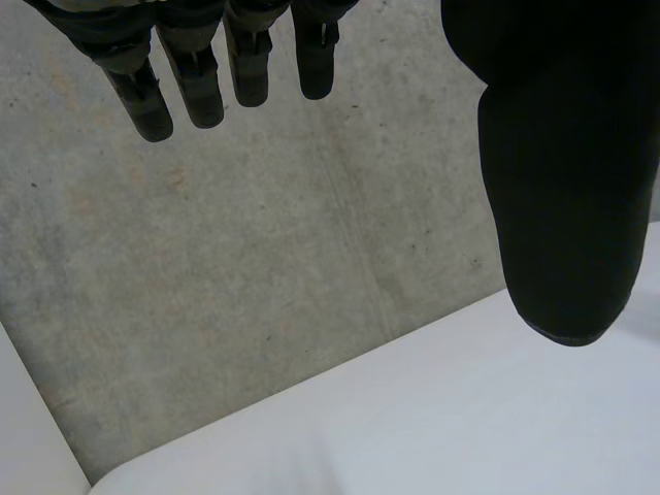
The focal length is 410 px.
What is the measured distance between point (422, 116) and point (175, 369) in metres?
0.62

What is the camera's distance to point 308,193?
27.74 inches

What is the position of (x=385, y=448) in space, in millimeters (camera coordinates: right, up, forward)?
(66, -239, 487)

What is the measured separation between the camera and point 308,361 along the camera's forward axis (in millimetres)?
739

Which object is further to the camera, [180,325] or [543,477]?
[180,325]

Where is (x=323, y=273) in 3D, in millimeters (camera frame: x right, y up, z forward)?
(-14, -41, 727)

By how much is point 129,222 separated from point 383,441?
500 millimetres

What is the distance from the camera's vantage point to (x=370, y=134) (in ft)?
2.36

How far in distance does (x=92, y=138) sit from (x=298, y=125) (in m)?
0.32

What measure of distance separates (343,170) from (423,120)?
0.18m

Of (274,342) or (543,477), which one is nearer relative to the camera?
(543,477)

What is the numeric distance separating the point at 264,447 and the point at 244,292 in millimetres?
248

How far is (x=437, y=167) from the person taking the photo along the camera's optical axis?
29.69 inches

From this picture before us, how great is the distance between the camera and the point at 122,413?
675 millimetres

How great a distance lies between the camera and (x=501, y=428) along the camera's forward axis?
1.472 ft

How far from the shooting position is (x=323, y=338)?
2.430 feet

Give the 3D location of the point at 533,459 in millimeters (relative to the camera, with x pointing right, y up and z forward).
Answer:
(199, -205, 394)

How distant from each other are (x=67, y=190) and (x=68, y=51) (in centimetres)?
20.7

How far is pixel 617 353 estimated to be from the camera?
1.653 ft

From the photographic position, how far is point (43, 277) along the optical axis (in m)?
0.62

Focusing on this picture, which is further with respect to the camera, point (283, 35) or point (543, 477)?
point (283, 35)
